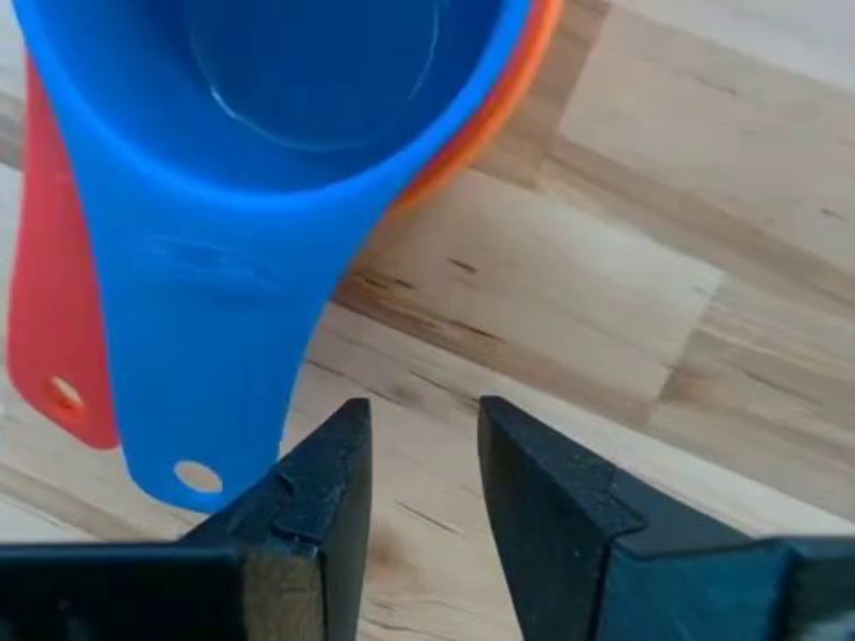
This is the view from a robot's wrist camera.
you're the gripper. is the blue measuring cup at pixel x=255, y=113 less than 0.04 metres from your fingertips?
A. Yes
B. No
B. No

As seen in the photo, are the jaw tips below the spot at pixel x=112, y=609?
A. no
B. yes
A. no

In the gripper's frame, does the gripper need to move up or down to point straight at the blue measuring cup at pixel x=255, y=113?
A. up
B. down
A. up

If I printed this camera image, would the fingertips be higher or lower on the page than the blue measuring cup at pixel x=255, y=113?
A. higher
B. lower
B. lower

